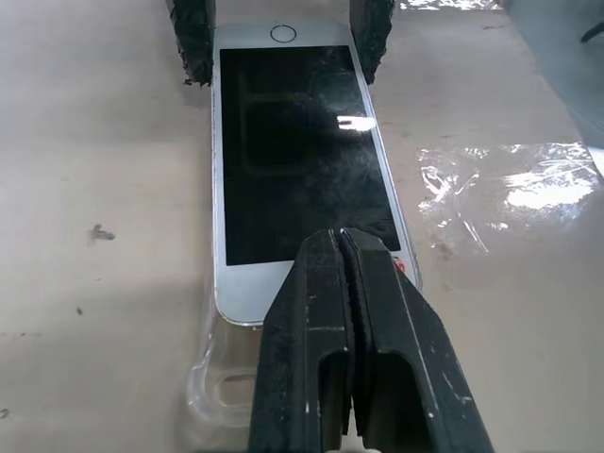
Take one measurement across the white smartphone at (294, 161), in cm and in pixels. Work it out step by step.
True size ≈ 5.7 cm
Edge pixels: (213, 182), (381, 140)
Size in the image = √((381 − 213)² + (182 − 140)²) = 173 px
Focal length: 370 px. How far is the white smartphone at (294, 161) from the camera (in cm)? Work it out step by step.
Depth = focal length × true size ÷ size in the image = 370 × 5.7 ÷ 173 = 12.2 cm
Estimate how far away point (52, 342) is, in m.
0.100
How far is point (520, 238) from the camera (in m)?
0.118
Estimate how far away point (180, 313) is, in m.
0.104
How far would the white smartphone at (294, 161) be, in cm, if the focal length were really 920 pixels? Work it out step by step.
Depth = focal length × true size ÷ size in the image = 920 × 5.7 ÷ 173 = 30.3 cm
